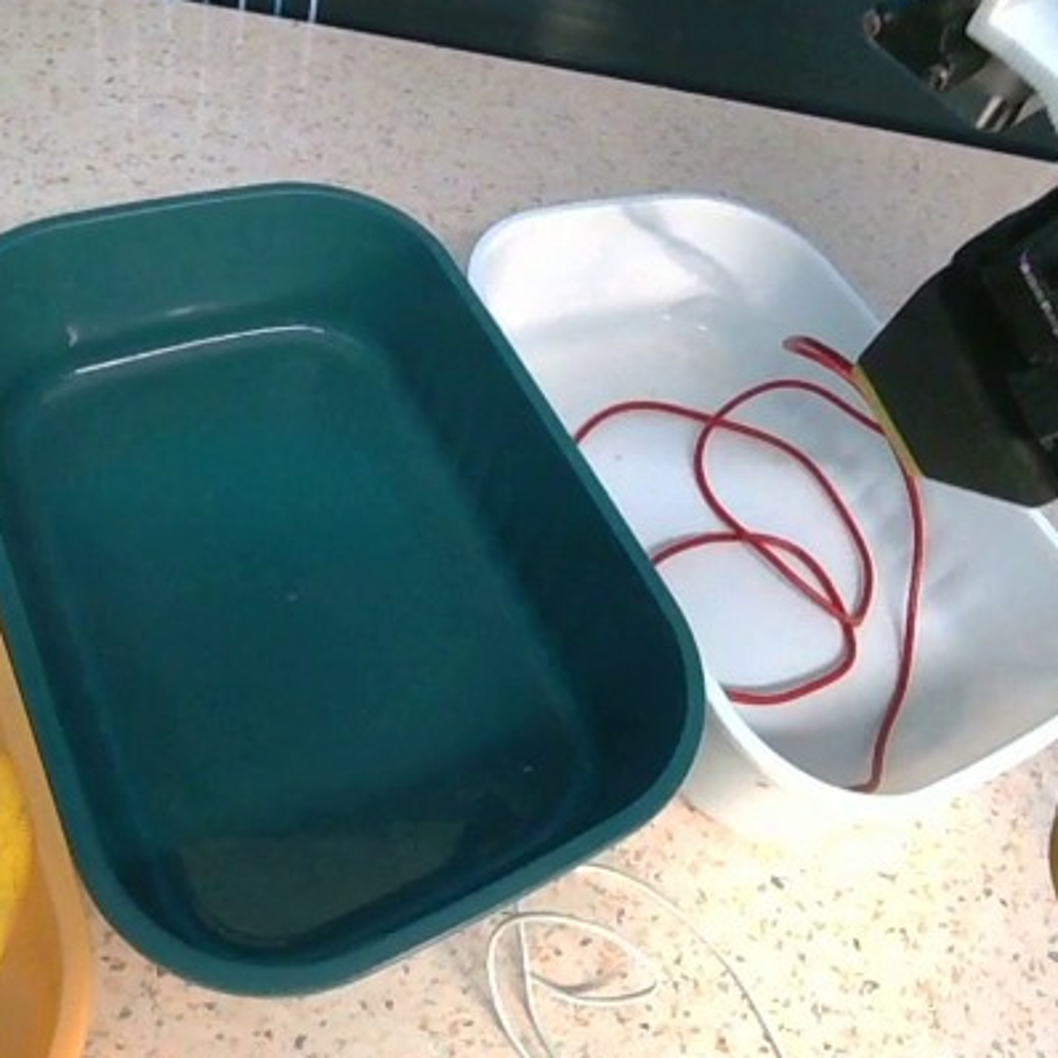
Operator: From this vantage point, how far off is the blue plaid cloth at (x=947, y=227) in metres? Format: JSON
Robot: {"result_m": null}
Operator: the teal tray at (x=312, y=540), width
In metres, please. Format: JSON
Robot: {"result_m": 0.164}
